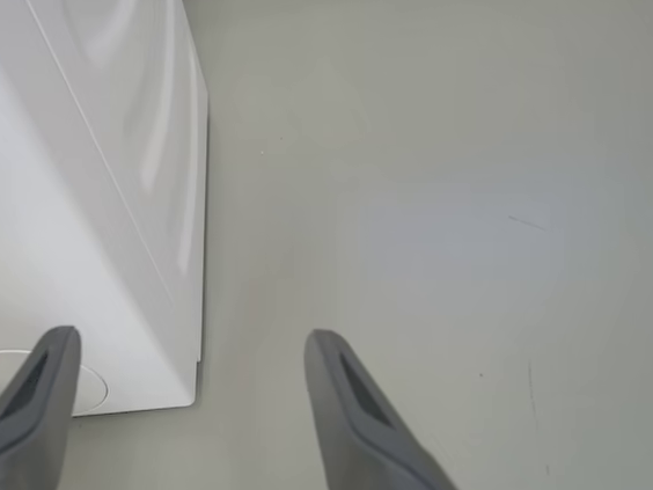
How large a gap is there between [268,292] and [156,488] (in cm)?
18.6

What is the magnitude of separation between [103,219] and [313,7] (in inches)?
23.54

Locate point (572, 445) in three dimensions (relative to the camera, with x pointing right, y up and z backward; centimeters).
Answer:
(15.2, -12.8, -40.7)

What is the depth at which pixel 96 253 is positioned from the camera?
27.4 cm

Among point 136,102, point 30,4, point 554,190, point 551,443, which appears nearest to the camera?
point 30,4

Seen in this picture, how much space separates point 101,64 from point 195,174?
0.229m

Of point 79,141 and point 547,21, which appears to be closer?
point 79,141

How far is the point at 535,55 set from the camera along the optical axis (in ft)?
2.161

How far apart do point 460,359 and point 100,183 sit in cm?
29.4

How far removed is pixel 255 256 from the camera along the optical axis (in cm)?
52.8

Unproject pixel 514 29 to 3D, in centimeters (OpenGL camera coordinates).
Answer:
(20.0, 23.6, -69.1)

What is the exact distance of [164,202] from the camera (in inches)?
15.90

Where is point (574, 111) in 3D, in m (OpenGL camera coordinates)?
(0.225, 0.124, -0.600)

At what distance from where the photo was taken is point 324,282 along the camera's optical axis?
505 millimetres

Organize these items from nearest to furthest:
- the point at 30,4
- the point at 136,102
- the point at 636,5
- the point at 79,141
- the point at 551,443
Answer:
the point at 30,4 < the point at 79,141 < the point at 136,102 < the point at 551,443 < the point at 636,5

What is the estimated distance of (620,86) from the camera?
61.5cm

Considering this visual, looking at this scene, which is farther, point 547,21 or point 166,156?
point 547,21

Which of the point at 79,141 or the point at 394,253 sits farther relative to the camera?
the point at 394,253

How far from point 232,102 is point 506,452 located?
1.537 feet

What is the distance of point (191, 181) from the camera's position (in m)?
0.505

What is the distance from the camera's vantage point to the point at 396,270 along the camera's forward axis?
1.659ft

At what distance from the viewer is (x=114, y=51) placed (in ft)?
1.082

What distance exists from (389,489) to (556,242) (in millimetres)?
465
